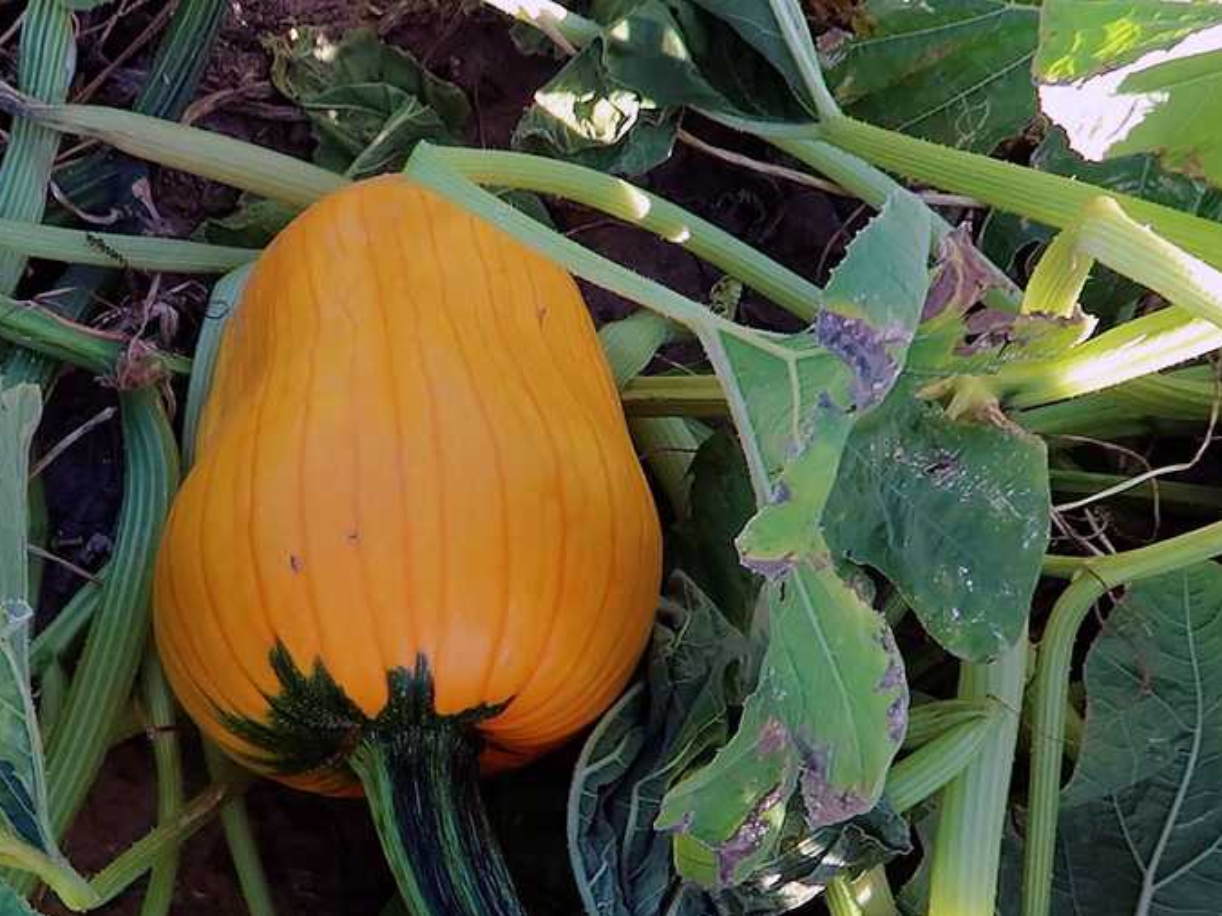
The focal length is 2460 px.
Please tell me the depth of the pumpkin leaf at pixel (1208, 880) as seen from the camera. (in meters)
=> Its depth is about 1.054 m.
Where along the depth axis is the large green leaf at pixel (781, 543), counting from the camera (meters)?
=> It's roughly 0.771 m from the lens.
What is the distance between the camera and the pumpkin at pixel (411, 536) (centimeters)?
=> 92.8 cm.
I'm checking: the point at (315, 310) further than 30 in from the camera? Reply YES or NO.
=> YES
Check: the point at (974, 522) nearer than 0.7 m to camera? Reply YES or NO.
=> NO
